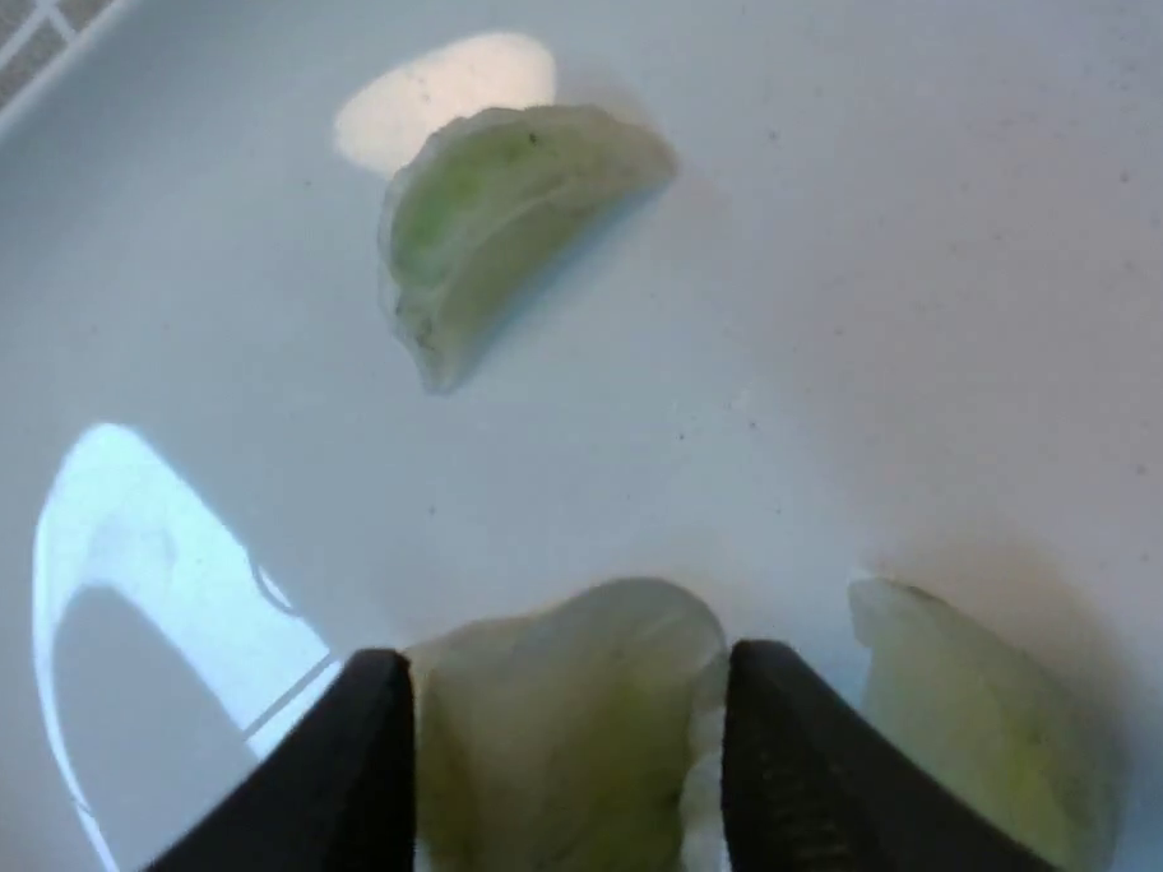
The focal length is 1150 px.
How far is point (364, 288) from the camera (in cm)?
17.9
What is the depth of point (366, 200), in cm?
17.7
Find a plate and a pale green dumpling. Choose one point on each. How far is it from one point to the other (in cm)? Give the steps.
Plate: at (923, 357), depth ≈ 15.7 cm
Pale green dumpling: at (515, 175), depth ≈ 15.9 cm
Difference across the image ≈ 6.1 cm
Depth difference = 15.9 - 15.7 = 0.2 cm
Distance = √(difference across the image² + depth difference²) = √(6.1² + 0.2²) = 6.1 cm
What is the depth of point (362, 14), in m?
0.172
